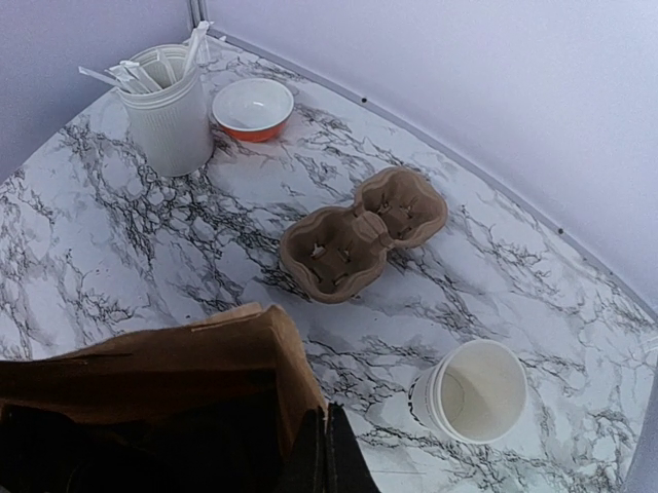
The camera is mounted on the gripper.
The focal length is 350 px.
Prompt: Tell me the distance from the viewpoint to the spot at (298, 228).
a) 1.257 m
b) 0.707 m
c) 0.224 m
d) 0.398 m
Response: d

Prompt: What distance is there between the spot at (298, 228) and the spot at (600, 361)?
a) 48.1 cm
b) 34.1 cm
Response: a

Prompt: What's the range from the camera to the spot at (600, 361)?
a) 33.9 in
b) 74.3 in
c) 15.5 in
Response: c

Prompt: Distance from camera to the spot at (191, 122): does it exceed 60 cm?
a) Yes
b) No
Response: b

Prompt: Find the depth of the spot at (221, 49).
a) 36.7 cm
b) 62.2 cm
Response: b

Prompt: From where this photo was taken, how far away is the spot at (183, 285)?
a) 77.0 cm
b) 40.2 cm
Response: b

